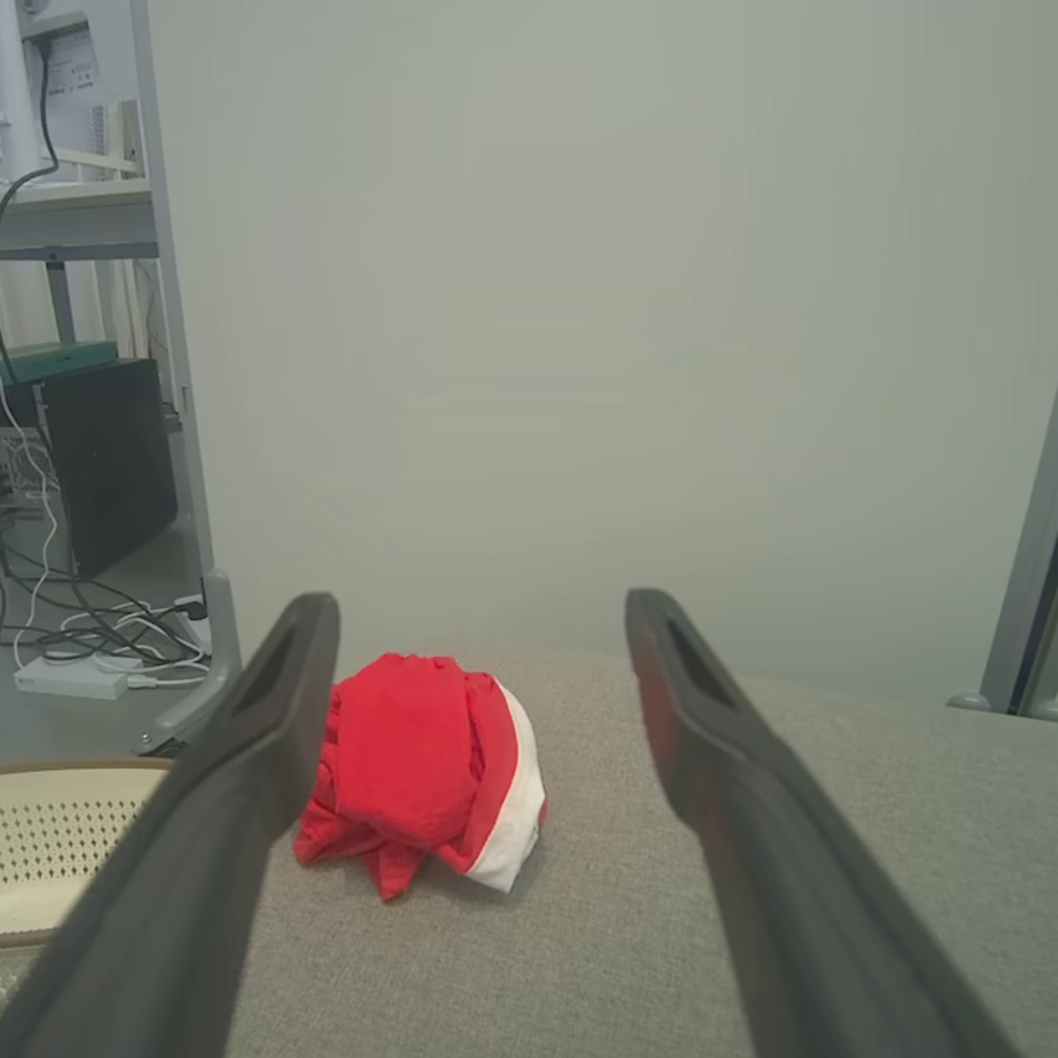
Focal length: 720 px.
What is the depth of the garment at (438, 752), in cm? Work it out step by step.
Actual size ≈ 10.7 cm
Edges: (404, 892), (459, 667)
Size in the image = √((459 - 404)² + (892 - 667)²) = 232 px
Distance = focal length · actual size / size in the image = 720 · 10.7 / 232 = 33.2 cm
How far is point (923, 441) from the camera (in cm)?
68.2
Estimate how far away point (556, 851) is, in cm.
34.6
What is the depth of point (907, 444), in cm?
68.8
